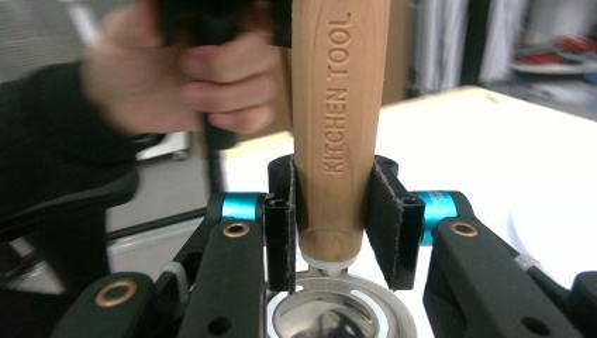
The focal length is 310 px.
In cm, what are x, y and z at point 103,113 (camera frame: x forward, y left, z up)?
(21.5, 13.8, 3.9)

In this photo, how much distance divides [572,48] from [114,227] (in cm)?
325.0

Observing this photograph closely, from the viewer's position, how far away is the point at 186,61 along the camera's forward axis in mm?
173

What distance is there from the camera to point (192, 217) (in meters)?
1.519

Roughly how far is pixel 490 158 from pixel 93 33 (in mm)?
2150

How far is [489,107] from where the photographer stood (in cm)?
55.5

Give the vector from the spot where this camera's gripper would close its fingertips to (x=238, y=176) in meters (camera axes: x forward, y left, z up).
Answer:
(0.353, 0.099, -0.006)

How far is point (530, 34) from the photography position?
249.5cm

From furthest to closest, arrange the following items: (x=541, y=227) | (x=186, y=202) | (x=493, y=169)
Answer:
(x=186, y=202)
(x=493, y=169)
(x=541, y=227)

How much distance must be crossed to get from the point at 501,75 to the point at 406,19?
3.427ft

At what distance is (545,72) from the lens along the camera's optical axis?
2441 millimetres

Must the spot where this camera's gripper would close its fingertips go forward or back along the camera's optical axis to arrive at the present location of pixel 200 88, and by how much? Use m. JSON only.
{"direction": "forward", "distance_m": 0.066}

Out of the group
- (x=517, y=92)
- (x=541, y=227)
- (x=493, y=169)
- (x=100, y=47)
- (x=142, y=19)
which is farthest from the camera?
(x=517, y=92)

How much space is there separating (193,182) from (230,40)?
1722 mm

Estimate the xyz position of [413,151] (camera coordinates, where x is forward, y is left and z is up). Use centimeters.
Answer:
(45.7, -17.2, 2.6)

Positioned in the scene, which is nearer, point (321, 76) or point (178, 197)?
point (321, 76)

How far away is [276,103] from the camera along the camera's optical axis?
1971 millimetres

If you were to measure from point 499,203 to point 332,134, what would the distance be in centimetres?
32.7

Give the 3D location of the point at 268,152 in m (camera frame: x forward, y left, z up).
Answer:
(0.520, 0.051, 0.027)

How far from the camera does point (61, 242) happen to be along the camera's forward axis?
1.216 feet

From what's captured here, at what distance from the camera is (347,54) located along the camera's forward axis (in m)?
0.078

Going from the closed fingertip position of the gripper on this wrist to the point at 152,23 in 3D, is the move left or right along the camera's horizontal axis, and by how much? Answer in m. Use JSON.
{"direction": "left", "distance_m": 0.081}

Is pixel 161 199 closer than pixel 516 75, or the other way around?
pixel 161 199

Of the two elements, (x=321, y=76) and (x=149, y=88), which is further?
(x=149, y=88)

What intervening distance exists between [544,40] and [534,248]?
3.034 metres

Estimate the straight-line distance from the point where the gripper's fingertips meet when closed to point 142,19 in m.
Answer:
0.127

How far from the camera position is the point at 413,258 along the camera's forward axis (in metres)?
0.077
